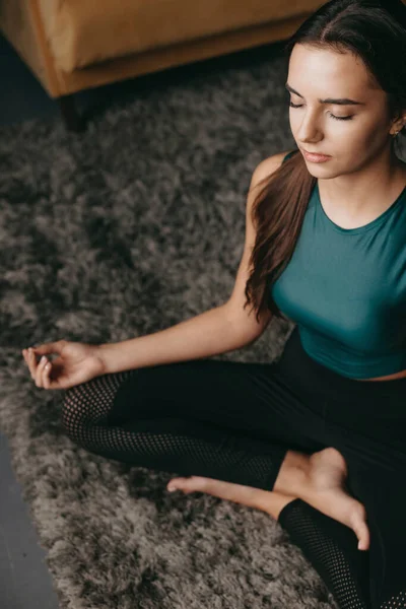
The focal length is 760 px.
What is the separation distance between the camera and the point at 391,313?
109cm

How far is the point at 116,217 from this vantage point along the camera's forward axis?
6.51 ft

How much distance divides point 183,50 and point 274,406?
129 cm

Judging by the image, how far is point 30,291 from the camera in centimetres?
179

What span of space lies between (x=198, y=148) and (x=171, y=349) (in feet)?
3.36

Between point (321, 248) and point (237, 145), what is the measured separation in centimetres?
113

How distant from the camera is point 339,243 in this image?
110 centimetres

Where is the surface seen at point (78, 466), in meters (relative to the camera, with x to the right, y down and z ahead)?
(-0.24, 0.31, 1.44)

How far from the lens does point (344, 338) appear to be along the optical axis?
1144 mm

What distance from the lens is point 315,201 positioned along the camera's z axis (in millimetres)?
1126

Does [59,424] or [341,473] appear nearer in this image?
[341,473]

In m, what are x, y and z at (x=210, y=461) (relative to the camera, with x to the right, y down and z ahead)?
(0.01, 0.27, 1.30)

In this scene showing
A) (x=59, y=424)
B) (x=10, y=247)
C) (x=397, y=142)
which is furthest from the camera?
(x=10, y=247)

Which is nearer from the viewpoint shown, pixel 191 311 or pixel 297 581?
pixel 297 581

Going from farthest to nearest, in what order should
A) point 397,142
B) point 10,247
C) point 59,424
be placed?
point 10,247 > point 59,424 > point 397,142

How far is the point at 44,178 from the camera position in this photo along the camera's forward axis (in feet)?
6.95

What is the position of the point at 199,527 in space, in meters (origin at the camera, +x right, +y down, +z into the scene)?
(-0.01, 0.40, 1.35)

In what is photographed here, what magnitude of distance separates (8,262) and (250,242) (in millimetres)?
863

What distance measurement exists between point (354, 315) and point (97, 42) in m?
1.26

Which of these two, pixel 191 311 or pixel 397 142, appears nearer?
pixel 397 142

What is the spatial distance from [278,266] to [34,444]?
0.64 meters

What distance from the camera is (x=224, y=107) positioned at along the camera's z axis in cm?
233

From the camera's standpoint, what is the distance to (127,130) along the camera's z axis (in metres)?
2.27
